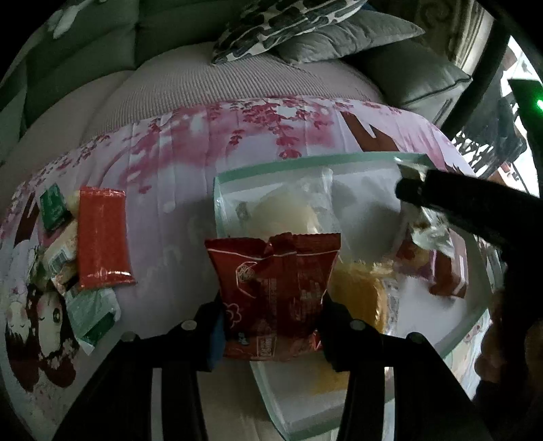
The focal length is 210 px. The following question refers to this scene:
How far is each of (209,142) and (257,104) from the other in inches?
4.21

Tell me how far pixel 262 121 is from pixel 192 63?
0.314m

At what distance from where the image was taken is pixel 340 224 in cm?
19.4

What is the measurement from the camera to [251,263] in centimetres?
8.9

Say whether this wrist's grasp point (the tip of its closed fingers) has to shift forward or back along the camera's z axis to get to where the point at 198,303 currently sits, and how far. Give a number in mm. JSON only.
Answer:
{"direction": "forward", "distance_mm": 28}

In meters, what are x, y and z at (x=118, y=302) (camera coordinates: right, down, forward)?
(-0.143, 0.064, 0.150)

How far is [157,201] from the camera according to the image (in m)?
0.195

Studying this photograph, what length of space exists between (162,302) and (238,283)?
10.9 centimetres

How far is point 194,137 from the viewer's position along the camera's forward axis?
0.236m

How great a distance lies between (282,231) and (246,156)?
0.411 ft

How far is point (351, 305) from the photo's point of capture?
0.128 meters

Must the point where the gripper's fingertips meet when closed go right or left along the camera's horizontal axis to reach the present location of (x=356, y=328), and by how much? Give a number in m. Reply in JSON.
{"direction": "right", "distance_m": 0.035}

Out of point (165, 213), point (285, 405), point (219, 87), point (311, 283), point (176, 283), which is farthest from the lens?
point (219, 87)

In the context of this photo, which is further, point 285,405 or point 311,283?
point 285,405

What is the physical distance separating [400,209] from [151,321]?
0.915 ft

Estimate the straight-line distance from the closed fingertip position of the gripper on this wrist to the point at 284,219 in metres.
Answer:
0.046

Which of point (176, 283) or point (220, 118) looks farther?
point (220, 118)

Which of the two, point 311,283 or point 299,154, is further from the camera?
point 299,154

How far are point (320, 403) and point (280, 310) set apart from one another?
11.9 cm

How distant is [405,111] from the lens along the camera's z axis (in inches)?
12.92

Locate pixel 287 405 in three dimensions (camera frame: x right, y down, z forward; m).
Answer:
(0.014, 0.139, 0.125)

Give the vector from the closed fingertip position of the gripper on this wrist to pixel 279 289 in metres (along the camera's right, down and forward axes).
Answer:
(0.004, -0.010, -0.042)

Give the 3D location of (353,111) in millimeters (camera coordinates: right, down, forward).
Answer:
(140, -207, 289)

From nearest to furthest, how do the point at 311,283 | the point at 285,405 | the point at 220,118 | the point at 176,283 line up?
1. the point at 311,283
2. the point at 285,405
3. the point at 176,283
4. the point at 220,118

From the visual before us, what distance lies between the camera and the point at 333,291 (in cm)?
13.6

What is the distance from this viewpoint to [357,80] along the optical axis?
14.17 inches

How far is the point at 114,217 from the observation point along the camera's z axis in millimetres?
175
